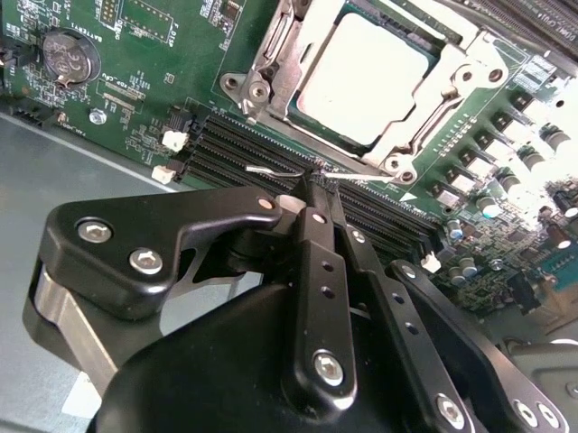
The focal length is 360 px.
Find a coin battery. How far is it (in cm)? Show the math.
Position in the image: (68, 54)
Endpoints: (67, 30), (74, 84)
Span in pixels = √((74 − 67)² + (84 − 30)²) = 54 px
Real span ≈ 2.2 cm
Distance from the camera = focal length × real span / span in pixels = 360 × 2.2 / 54 = 14.7 cm
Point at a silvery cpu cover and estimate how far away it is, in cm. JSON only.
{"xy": [456, 81], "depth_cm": 14.0}
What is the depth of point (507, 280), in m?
0.215
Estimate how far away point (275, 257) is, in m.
0.112
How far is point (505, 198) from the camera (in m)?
0.179
